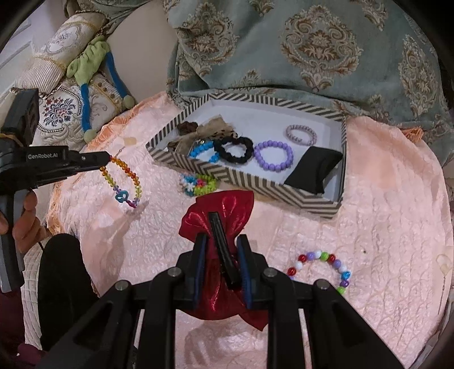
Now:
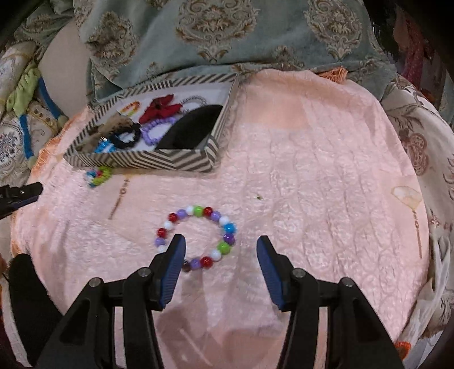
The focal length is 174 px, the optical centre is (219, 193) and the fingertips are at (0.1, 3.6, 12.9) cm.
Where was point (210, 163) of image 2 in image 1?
[335, 213]
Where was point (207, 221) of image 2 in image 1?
[328, 265]
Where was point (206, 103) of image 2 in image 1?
[316, 138]
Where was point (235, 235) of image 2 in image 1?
[347, 280]
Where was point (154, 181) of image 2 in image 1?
[277, 214]
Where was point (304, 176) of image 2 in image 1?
[392, 238]
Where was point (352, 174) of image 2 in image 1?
[418, 242]
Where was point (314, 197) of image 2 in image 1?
[396, 258]
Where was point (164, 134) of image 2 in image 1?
[287, 165]
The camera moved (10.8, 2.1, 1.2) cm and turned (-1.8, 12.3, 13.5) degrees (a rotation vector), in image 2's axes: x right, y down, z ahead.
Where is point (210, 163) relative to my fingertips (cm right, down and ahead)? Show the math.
Match in image 1: (335, 213)
Lens distortion: too large to triangulate
Estimated depth ≈ 18.2 cm
Right of the camera = (x − centre x) × depth / focal length = (210 − 219) × 18.2 / 174 = -0.9 cm
Down from the camera = (y − centre y) × depth / focal length = (163 − 193) × 18.2 / 174 = -3.1 cm
Offset = (right, down, depth) − fingertips = (-0.9, -3.1, 18.2) − (0.1, 3.6, 12.9) = (-1.0, -6.7, 5.3) cm
Between the fingers? no
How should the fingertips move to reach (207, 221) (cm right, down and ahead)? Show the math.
Match in image 1: (328, 265)
Lens distortion: too large to triangulate
Estimated depth ≈ 15.9 cm
Right of the camera = (x − centre x) × depth / focal length = (207 − 219) × 15.9 / 174 = -1.1 cm
Down from the camera = (y − centre y) × depth / focal length = (221 − 193) × 15.9 / 174 = 2.6 cm
Offset = (right, down, depth) − fingertips = (-1.1, 2.6, 15.9) − (0.1, 3.6, 12.9) = (-1.2, -1.0, 3.0) cm
Between the fingers? no
